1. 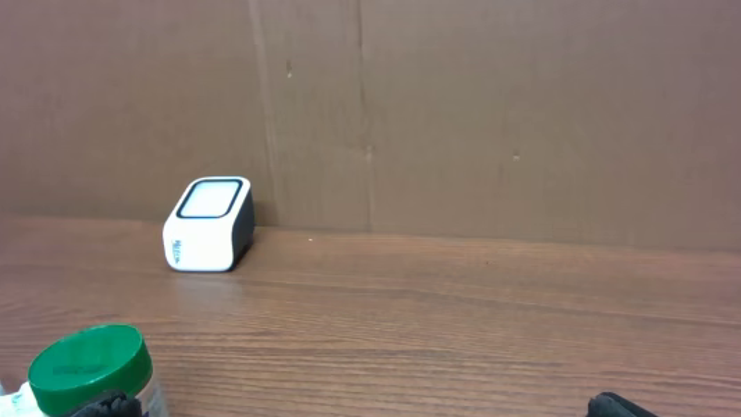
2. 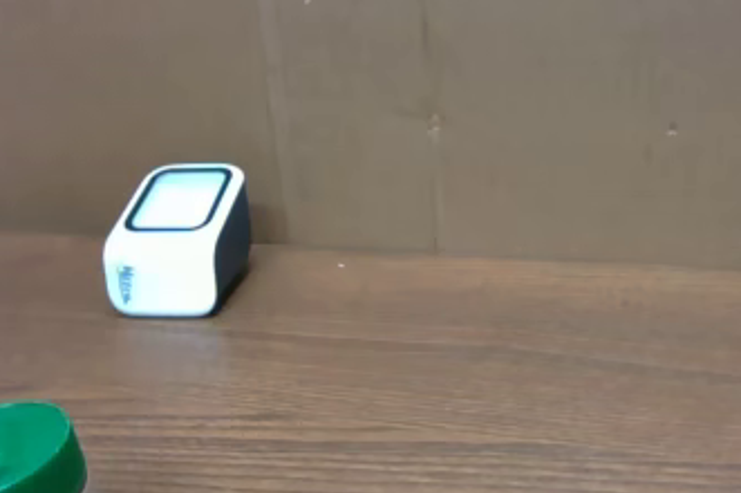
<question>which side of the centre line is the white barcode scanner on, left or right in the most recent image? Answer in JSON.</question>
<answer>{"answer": "left"}</answer>
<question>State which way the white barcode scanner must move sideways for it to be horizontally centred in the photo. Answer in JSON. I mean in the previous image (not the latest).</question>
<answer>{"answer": "right"}</answer>
